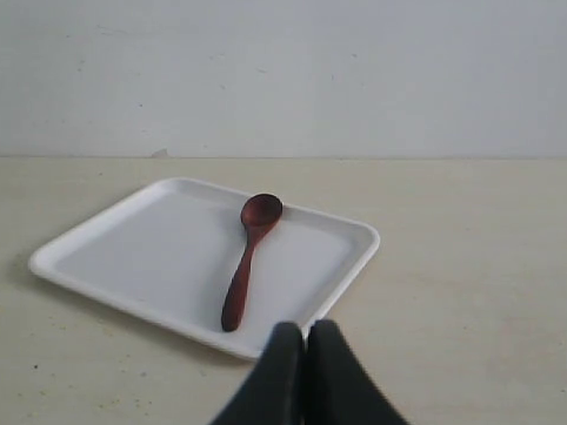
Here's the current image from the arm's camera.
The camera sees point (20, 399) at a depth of 381mm.
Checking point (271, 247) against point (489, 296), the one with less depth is point (489, 296).
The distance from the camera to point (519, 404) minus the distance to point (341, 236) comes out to -174mm.
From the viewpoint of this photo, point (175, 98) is 666mm away.
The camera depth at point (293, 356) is 99mm.
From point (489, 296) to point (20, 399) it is 340mm.
